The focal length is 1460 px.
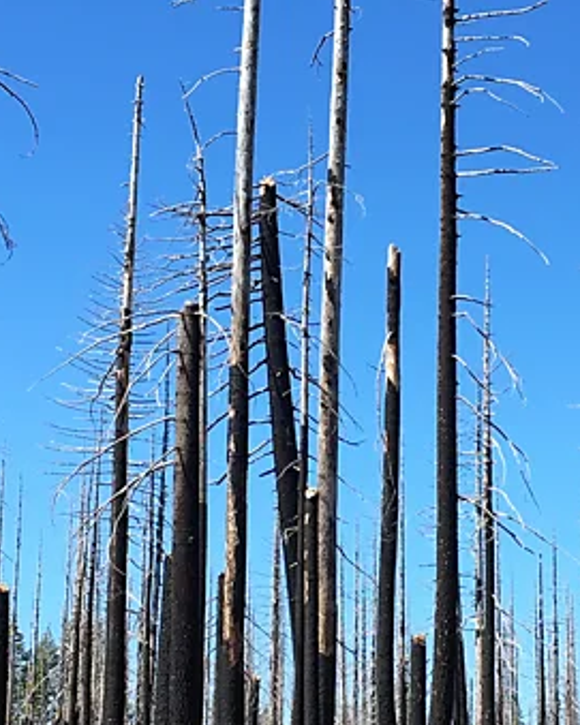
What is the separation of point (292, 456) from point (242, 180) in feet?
10.0

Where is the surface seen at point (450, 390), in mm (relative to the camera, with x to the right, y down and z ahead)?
(1744, 303, 15786)

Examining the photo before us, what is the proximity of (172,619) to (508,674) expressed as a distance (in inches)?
1061

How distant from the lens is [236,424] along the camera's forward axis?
47.3 ft

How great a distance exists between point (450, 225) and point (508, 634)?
12.3 metres

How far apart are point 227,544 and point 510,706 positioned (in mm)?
29126

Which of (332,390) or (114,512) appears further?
(114,512)

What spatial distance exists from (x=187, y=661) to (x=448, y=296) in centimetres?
496

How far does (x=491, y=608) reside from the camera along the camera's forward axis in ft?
76.4

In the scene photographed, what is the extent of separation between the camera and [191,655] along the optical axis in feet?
44.9

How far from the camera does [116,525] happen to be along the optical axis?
762 inches

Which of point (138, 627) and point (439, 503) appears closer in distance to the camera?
point (439, 503)

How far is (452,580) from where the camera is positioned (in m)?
15.3

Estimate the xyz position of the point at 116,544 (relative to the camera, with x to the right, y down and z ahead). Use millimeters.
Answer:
(-2358, 2479, 20093)

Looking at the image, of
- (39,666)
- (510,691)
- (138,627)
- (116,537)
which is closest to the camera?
(116,537)

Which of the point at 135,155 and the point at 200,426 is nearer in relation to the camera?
the point at 200,426

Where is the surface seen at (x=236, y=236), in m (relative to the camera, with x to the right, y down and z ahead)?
(-0.55, -1.30, 15.02)

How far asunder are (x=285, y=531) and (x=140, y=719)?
1390 cm

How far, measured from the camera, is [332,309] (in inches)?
636

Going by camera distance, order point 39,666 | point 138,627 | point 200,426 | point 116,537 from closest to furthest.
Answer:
point 200,426 < point 116,537 < point 138,627 < point 39,666

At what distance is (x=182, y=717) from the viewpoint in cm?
1349

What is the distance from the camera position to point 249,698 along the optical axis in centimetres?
2858

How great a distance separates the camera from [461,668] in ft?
57.2
